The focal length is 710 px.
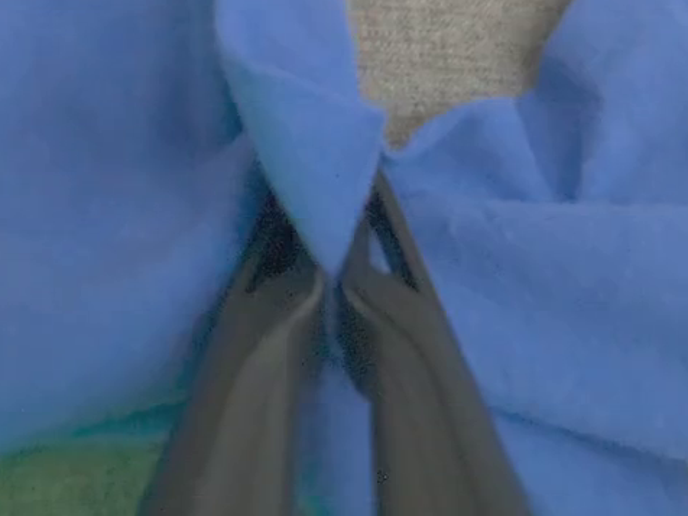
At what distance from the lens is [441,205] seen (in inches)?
4.52

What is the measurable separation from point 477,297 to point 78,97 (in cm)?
6.8

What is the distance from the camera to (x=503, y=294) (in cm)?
11.3

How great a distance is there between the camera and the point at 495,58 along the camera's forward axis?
0.130m

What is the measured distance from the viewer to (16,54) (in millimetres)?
100

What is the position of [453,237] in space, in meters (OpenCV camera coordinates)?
(0.017, -0.004, 0.114)

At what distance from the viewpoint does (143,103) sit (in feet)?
0.343

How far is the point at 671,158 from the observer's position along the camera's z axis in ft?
0.428

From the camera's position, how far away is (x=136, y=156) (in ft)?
0.341

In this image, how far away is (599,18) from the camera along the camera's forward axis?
134mm

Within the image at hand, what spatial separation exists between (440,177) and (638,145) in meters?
0.038

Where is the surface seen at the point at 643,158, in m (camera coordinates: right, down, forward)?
(0.054, -0.018, 0.130)

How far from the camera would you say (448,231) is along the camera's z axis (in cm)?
11.4

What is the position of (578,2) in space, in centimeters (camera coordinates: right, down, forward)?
(4.6, -5.0, 13.4)
